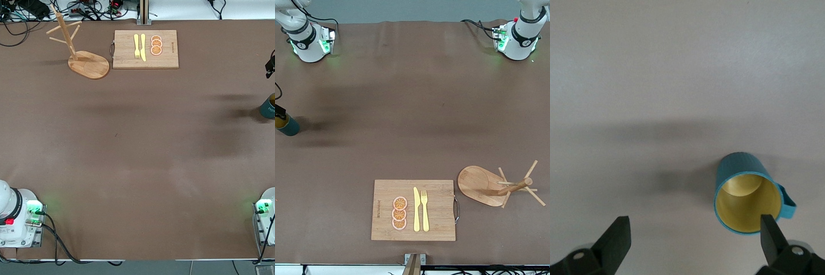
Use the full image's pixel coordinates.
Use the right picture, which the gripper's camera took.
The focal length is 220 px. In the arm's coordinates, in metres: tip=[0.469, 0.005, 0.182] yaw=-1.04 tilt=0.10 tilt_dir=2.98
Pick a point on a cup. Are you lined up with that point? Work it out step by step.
Cup: pixel (746, 192)
Where the gripper would land: (709, 154)
Error right in the image ≈ 0.059 m
Error up in the image ≈ -0.062 m
Image right, in the arm's axes = (cos(yaw), sin(yaw)) = (cos(-1.04), sin(-1.04)) = (0.506, -0.862)
Image up, in the arm's axes = (-sin(yaw), cos(yaw)) = (0.862, 0.506)
Move = error right · image right + error up · image up = 0.059 · (0.506, -0.862) + (-0.062) · (0.862, 0.506) = (-0.024, -0.082) m
New position = tip + move = (0.469, 0.005) + (-0.024, -0.082) = (0.445, -0.077) m
Length of the move = √((-0.024)² + (-0.082)²) = 0.085 m
Lined up (within 0.02 m)? 0.085 ≥ 0.02, so no
